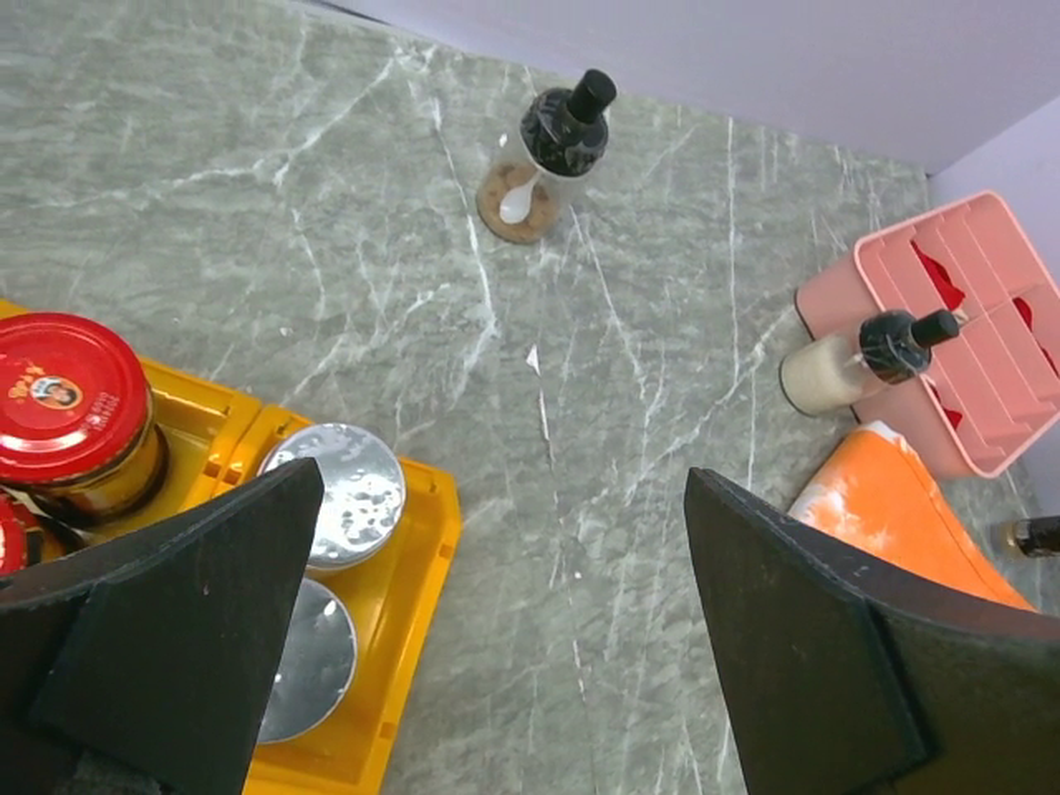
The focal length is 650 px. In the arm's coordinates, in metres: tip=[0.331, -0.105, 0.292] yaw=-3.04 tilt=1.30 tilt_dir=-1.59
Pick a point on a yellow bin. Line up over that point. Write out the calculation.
Yellow bin: at (424, 563)
Going straight down, the gripper lands at: (379, 556)
Offset right in the picture ≈ 0.041 m
Offset up in the picture ≈ 0.011 m
Picture right, in the arm's axes = (cos(yaw), sin(yaw)) = (cos(-3.04), sin(-3.04)) = (-0.995, -0.101)
Picture up, in the arm's axes = (-sin(yaw), cos(yaw)) = (0.101, -0.995)
Move = offset right × picture right + offset up × picture up = 0.041 × (-0.995, -0.101) + 0.011 × (0.101, -0.995) = (-0.040, -0.015) m
Target = tip + move = (0.331, -0.105) + (-0.040, -0.015) = (0.291, -0.120) m
Distance to move = √((-0.040)² + (-0.015)²) = 0.043 m
Lined up to begin with (within 0.02 m)? 0.043 ≥ 0.02, so no
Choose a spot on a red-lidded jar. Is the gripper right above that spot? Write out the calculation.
Red-lidded jar: at (70, 416)
Going straight down, the gripper lands at: (379, 556)
Offset right in the picture ≈ -0.118 m
Offset up in the picture ≈ 0.042 m
Picture right, in the arm's axes = (cos(yaw), sin(yaw)) = (cos(-3.04), sin(-3.04)) = (-0.995, -0.101)
Picture up, in the arm's axes = (-sin(yaw), cos(yaw)) = (0.101, -0.995)
Move = offset right × picture right + offset up × picture up = -0.118 × (-0.995, -0.101) + 0.042 × (0.101, -0.995) = (0.122, -0.030) m
Target = tip + move = (0.331, -0.105) + (0.122, -0.030) = (0.453, -0.135) m
Distance to move = √(0.122² + (-0.030)²) = 0.126 m
Lined up (within 0.02 m)? 0.126 ≥ 0.02, so no
